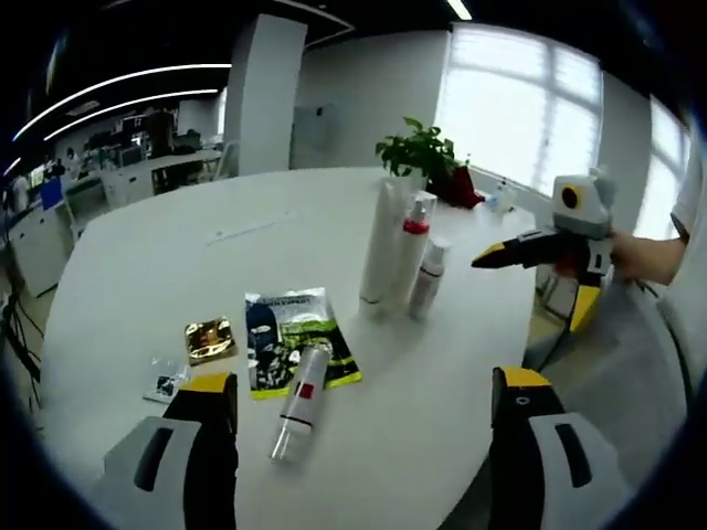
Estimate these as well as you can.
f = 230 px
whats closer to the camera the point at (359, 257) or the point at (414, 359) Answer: the point at (414, 359)
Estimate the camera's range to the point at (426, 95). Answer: 204.4 cm
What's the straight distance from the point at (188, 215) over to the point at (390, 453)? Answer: 70.1 cm
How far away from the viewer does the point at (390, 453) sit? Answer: 16.3 cm
